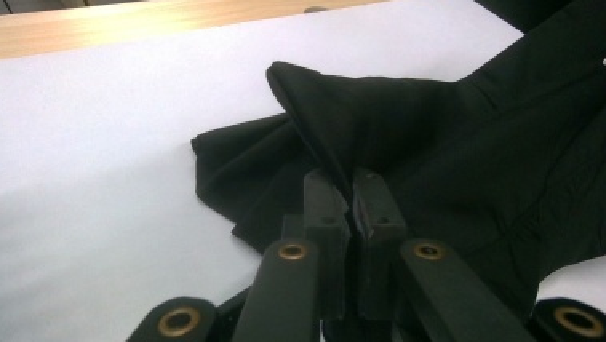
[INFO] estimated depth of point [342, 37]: 382 mm
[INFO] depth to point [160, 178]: 226 mm
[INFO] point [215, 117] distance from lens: 269 mm
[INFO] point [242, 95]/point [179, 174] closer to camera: point [179, 174]
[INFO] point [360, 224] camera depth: 85 mm
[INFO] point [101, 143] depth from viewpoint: 234 mm
